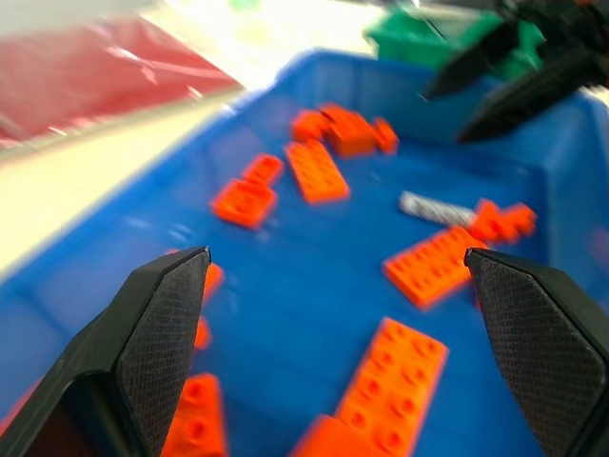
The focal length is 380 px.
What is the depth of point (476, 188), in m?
0.278
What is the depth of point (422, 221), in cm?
25.1
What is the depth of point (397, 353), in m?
0.173
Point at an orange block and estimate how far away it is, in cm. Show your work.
Location: (385, 402)
Edge pixels: (356, 374), (428, 407)
Span in pixels = sqrt((428 - 356)^2 + (407 - 374)^2) = 79 px
Actual span ≈ 3.2 cm
Depth = focal length * actual span / span in pixels = 380 * 3.2 / 79 = 15.4 cm
